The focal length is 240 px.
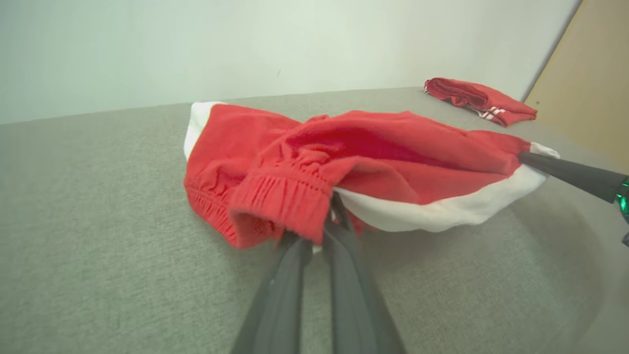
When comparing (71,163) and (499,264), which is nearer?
(499,264)

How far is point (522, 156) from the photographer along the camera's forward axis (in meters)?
0.224

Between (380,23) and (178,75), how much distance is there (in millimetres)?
491

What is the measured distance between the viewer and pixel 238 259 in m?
0.163

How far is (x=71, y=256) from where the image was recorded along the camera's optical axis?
15.0 centimetres

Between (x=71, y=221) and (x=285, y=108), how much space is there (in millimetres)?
263

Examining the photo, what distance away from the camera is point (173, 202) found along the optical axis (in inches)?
7.51

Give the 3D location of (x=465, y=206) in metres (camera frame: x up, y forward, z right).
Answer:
(-0.023, 0.153, 0.098)

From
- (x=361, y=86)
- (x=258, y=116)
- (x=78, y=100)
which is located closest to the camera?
(x=258, y=116)

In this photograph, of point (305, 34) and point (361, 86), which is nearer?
point (305, 34)

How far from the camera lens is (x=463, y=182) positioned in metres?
0.156

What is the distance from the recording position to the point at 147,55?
433 millimetres

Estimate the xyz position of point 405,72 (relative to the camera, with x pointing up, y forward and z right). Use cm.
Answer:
(29.8, 72.3, 27.7)

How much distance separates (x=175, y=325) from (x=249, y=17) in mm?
520

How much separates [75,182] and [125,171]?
0.126 ft

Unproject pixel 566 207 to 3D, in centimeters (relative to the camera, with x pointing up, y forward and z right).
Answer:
(-4.2, 25.9, 28.7)

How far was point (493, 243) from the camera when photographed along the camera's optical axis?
0.677 ft

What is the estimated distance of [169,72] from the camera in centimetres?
46.3

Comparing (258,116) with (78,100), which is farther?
(78,100)

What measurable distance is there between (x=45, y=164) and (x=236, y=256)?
215 millimetres

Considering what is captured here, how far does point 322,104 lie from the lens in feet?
1.247

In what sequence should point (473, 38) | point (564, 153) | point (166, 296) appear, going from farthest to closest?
point (473, 38) > point (564, 153) > point (166, 296)

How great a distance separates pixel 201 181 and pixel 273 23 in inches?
18.08
